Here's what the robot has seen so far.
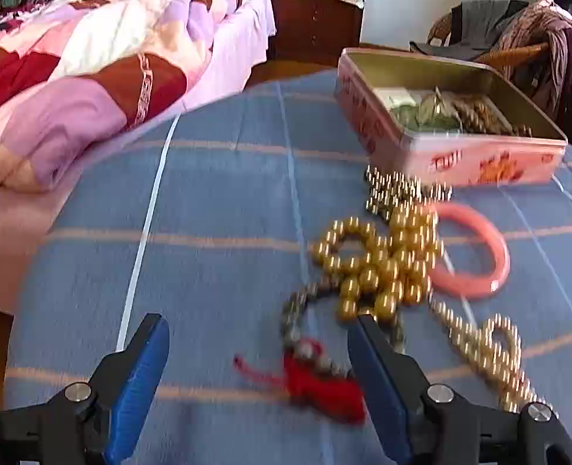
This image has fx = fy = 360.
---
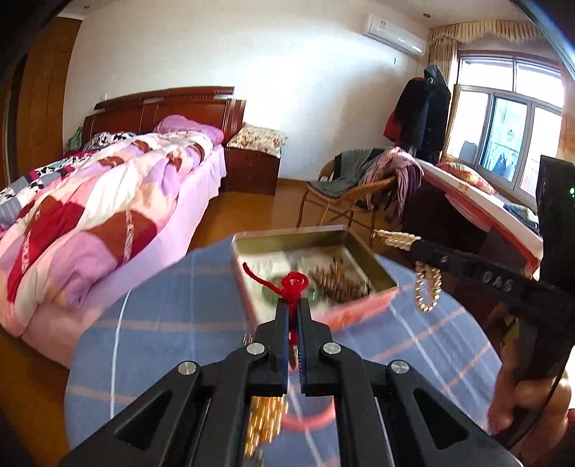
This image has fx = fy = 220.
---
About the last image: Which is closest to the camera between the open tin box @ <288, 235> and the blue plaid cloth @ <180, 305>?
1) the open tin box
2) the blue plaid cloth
2

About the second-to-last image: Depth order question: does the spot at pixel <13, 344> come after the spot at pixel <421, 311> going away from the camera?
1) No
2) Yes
1

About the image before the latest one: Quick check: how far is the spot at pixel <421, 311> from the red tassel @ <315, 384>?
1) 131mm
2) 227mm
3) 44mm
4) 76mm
4

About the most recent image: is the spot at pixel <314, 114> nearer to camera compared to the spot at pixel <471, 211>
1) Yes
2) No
2

